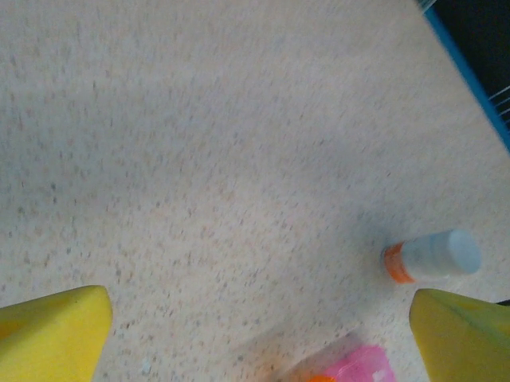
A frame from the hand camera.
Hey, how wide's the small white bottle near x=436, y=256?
1.6 inches
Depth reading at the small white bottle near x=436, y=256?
11.1 inches
